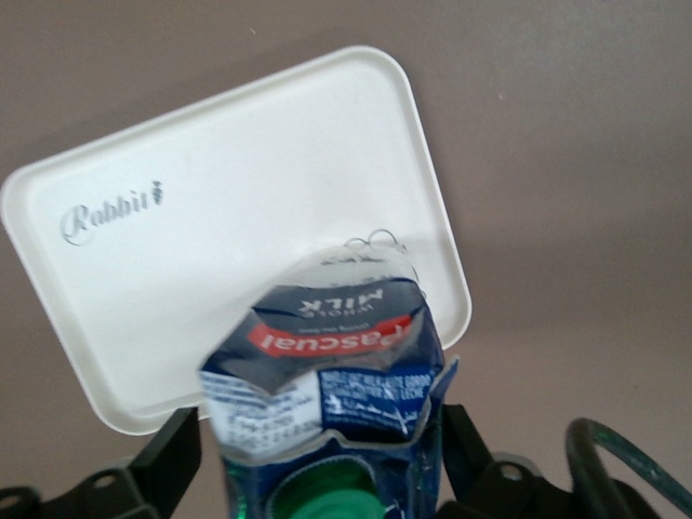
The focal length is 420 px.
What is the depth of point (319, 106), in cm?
27.7
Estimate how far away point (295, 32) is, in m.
0.275
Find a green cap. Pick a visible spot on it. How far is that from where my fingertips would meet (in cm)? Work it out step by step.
Where the fingertips would meet: at (321, 413), depth ≈ 16.4 cm
Green cap: at (332, 489), depth ≈ 10.8 cm
Forward = object depth − fingertip depth = 10.8 − 16.4 = -5.6 cm
Right of the fingertips ≈ 0.7 cm
Down from the fingertips ≈ 0.0 cm
Distance = √(forward² + right² + down²) = √((-5.6)² + 0.7² + 0.0²) = 5.6 cm
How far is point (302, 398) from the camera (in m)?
0.108
